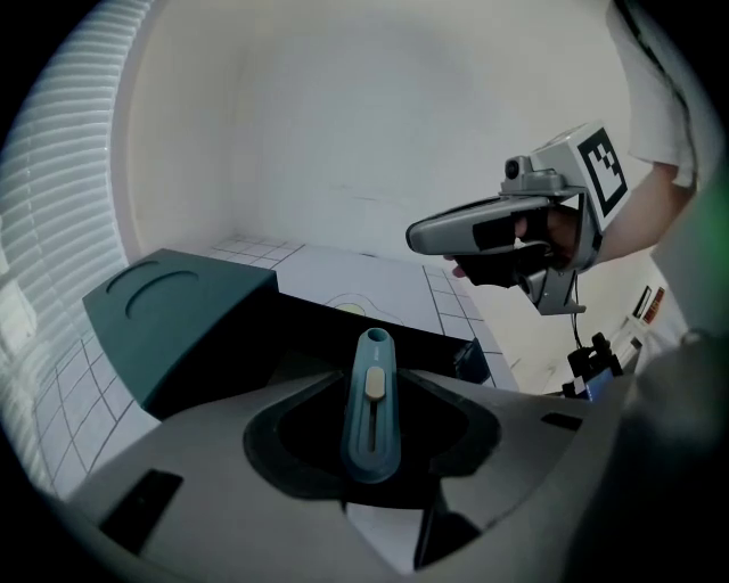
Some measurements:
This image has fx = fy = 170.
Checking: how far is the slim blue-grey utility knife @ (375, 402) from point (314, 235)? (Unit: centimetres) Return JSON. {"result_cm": 39.1}
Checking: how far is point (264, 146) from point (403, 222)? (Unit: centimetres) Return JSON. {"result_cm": 37.3}
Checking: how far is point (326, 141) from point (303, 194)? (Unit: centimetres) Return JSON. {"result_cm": 12.5}
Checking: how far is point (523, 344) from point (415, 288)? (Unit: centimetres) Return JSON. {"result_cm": 56.6}
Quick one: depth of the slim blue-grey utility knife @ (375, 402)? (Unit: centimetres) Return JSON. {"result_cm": 8.6}
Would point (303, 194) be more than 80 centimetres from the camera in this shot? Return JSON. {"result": false}
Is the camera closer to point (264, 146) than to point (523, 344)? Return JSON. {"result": true}
